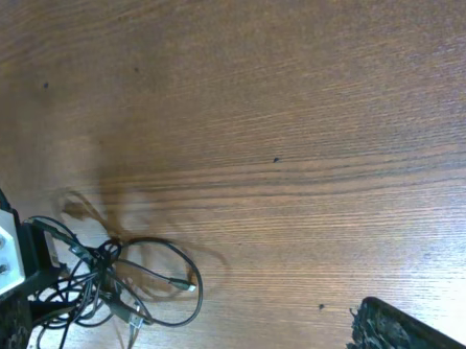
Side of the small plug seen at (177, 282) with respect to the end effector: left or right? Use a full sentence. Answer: With the gripper as reference, the small plug seen at (177, 282) sits to the left.
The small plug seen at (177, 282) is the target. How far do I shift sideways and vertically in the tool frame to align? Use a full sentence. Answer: The in-plane displacement from the gripper axis to the small plug seen at (177, 282) amounts to 0.8 inches left and 6.3 inches down.
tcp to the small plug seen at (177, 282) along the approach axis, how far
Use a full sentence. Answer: The along-axis distance from the fingertips to the small plug seen at (177, 282) works out to 8.0 inches.
